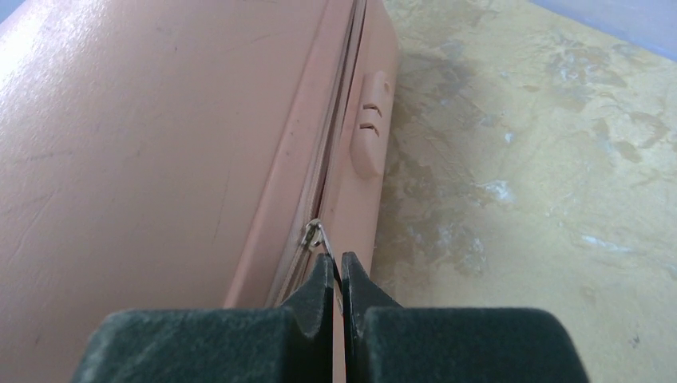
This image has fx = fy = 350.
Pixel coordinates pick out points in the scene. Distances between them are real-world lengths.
Euclidean distance the spot at pixel x=570, y=149 to the spot at pixel x=30, y=258: 28.1cm
true distance the spot at pixel x=25, y=206 to the spot at pixel x=404, y=267: 20.9cm
closer to viewer the spot at pixel x=93, y=230 vs the spot at pixel x=404, y=267: the spot at pixel x=93, y=230
3D dist the spot at pixel x=549, y=23 to the spot at pixel x=178, y=185: 33.6cm
